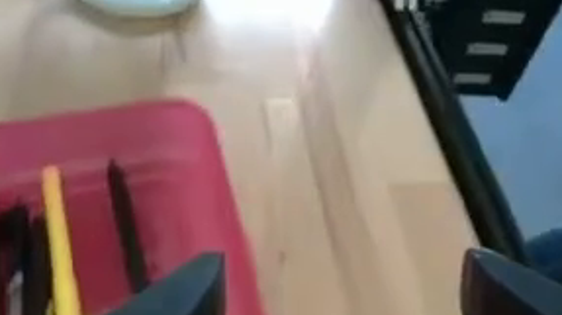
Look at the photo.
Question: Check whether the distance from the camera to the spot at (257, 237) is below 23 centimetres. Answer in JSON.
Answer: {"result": false}

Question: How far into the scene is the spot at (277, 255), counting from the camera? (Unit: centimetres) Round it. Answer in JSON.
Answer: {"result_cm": 36}

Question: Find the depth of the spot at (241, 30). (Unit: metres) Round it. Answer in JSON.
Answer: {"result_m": 0.50}

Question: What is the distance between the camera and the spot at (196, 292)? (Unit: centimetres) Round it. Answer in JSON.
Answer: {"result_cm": 9}

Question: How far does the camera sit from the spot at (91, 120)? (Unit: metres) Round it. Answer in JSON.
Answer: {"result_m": 0.36}

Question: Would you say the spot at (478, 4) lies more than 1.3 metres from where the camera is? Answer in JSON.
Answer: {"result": false}

